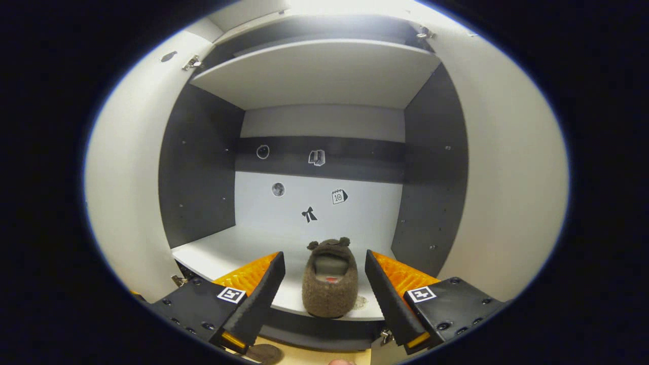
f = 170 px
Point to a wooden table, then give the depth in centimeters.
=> Not in this picture
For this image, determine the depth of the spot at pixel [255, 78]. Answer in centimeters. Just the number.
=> 25.1
